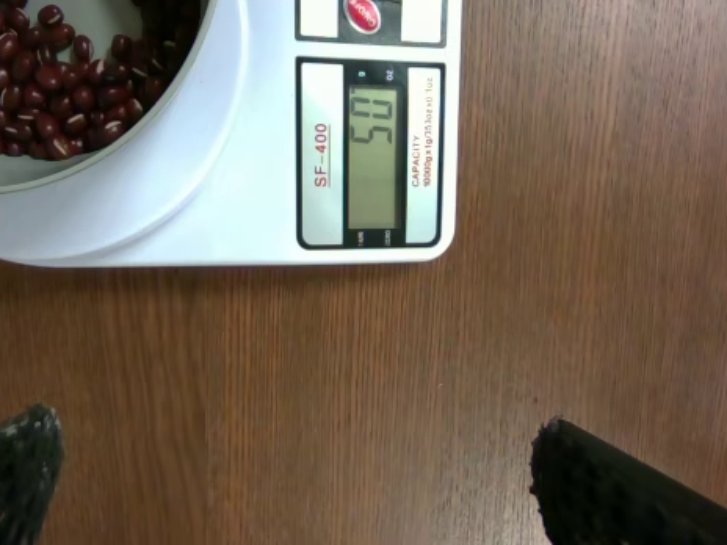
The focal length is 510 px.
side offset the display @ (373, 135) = 25 millimetres to the right
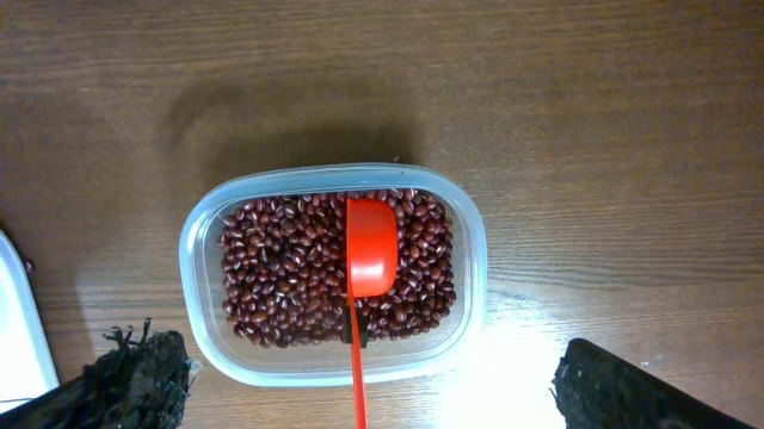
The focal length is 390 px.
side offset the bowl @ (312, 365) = 39 millimetres to the left
